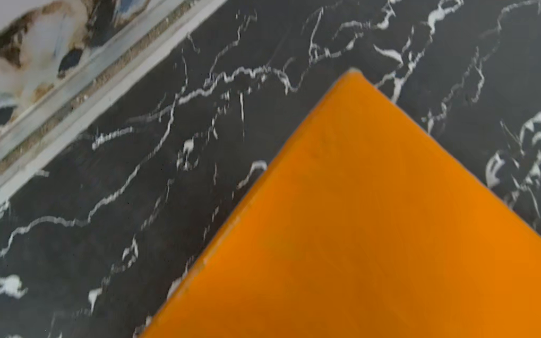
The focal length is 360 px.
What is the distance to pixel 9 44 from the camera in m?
0.194

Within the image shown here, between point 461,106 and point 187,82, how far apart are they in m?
0.197

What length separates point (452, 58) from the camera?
29.7cm

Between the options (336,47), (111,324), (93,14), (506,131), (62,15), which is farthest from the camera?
(506,131)

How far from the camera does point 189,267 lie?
0.205m

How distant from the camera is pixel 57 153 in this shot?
0.201 meters

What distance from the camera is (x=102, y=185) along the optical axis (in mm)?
204

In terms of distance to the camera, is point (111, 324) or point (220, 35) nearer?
point (111, 324)

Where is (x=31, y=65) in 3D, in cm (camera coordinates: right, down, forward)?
(-15.7, -6.3, 22.0)

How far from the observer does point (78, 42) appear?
0.246 m

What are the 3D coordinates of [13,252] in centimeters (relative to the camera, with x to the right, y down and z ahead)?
(-14.8, 4.5, 18.0)

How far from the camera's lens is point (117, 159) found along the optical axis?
0.690 ft

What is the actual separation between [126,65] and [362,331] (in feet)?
0.800

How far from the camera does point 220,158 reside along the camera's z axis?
22.9 centimetres

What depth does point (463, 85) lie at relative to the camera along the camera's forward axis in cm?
29.3

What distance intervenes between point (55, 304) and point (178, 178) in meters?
0.099

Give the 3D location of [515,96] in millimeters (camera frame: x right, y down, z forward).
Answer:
(176, -46, 304)

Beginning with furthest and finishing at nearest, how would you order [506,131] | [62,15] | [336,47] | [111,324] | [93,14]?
[506,131]
[336,47]
[93,14]
[62,15]
[111,324]

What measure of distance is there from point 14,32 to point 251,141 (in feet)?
0.495

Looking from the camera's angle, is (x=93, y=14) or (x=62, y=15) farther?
(x=93, y=14)

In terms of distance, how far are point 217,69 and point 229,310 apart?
0.549 ft

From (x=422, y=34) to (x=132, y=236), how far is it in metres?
0.248

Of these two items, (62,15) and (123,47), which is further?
(123,47)
